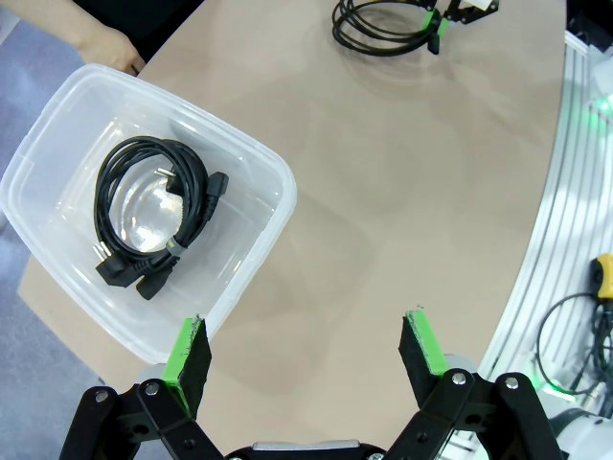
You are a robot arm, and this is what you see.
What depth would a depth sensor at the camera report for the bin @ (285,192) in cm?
about 28.5 cm
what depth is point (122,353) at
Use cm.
about 37.1 cm
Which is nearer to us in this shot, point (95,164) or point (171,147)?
point (171,147)
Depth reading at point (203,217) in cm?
about 34.2 cm
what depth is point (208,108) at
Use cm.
about 43.1 cm
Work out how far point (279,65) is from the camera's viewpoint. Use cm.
about 44.0 cm
